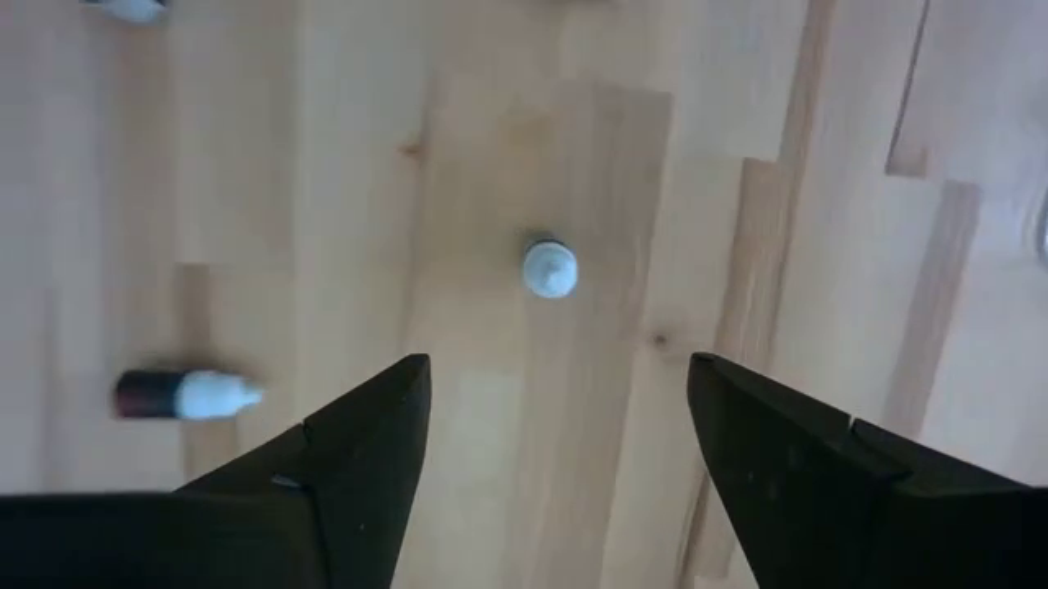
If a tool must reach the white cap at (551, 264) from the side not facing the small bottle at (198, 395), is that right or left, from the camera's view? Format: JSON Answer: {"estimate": "right"}
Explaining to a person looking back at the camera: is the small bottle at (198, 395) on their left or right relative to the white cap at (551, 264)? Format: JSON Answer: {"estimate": "right"}
